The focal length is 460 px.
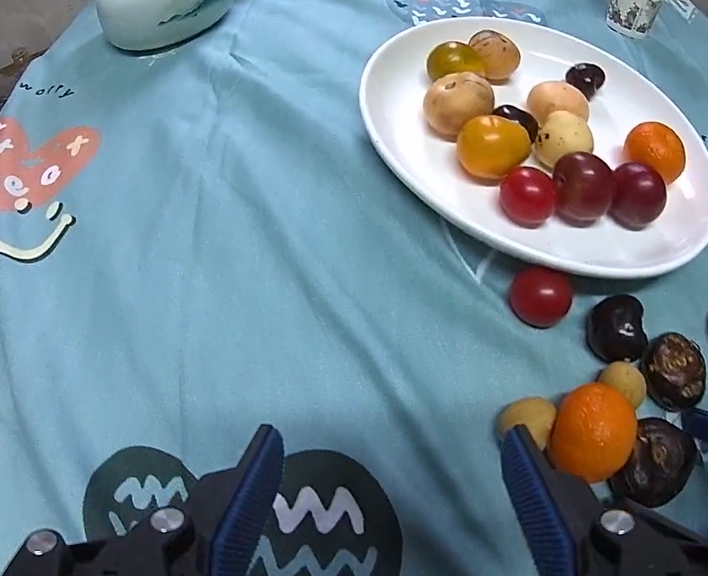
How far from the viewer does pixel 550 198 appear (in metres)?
0.226

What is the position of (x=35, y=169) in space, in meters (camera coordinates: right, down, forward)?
(-0.240, -0.091, 0.271)

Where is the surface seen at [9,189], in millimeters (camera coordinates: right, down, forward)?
(-245, -73, 249)

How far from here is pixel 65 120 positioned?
0.980ft

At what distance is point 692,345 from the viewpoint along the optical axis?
0.195 m

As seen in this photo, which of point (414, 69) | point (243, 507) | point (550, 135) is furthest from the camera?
point (414, 69)

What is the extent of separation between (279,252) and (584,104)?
22.4 cm

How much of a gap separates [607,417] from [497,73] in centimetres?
25.2

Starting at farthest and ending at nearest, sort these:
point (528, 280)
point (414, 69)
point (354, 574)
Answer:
1. point (414, 69)
2. point (528, 280)
3. point (354, 574)

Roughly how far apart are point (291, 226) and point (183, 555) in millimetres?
199

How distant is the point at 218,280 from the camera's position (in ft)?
0.758

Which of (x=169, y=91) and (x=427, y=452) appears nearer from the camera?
(x=427, y=452)

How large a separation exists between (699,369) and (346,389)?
0.607ft

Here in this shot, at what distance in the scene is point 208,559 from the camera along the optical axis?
0.065 meters

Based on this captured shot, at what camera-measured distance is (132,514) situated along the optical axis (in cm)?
17.1

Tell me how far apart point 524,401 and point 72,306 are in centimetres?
24.0

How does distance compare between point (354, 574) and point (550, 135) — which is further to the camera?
point (550, 135)

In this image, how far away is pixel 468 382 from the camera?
20.5cm

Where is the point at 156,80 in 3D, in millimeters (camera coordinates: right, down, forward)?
(-166, -173, 326)

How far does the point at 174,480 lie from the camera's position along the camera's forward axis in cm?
18.1

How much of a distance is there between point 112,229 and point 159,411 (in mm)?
119

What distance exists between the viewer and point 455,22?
31.2 centimetres
